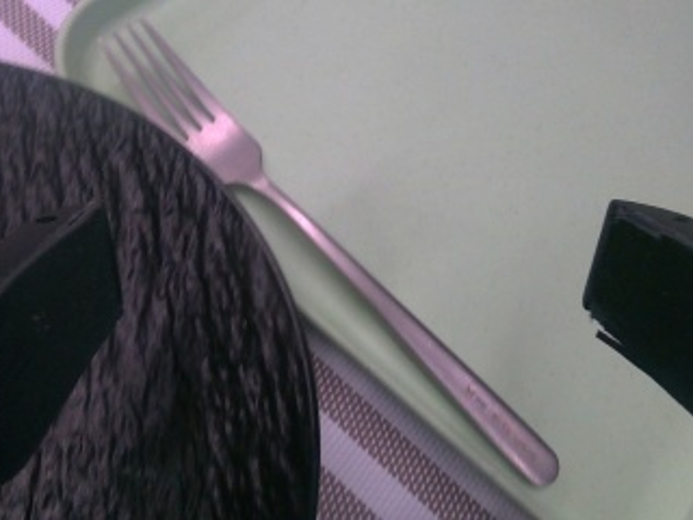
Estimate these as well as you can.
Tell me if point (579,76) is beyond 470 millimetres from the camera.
No.

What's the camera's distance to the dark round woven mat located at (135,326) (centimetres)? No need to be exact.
About 12 centimetres.

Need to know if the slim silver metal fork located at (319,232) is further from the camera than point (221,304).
Yes.

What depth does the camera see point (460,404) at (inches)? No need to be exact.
6 inches.

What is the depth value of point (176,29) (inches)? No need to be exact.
7 inches, roughly.

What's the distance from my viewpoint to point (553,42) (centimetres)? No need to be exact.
It's about 21 centimetres away.

